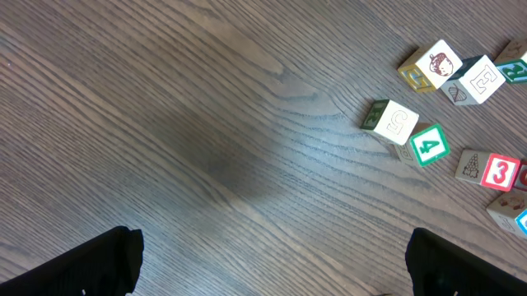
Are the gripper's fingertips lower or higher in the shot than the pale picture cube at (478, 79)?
lower

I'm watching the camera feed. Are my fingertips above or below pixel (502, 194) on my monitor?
below

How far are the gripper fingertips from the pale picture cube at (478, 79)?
243 millimeters

